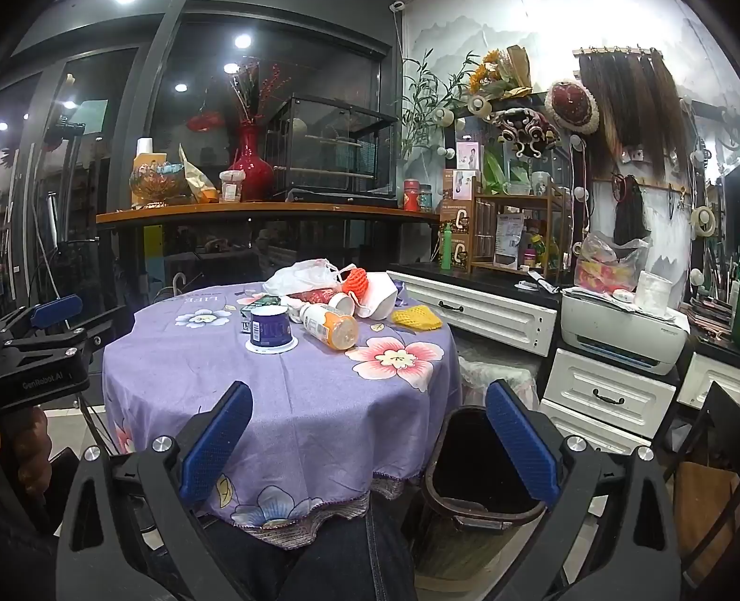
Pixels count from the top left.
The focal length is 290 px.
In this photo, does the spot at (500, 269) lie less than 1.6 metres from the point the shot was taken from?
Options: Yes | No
Yes
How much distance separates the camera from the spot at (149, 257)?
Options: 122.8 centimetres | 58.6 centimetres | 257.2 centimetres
122.8 centimetres
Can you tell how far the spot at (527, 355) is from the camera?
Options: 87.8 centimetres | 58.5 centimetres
87.8 centimetres
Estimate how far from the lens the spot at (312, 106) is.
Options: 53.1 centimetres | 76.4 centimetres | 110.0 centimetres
110.0 centimetres
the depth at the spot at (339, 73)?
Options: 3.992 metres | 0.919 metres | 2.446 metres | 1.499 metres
1.499 metres
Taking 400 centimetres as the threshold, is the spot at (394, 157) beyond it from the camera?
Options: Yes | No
No
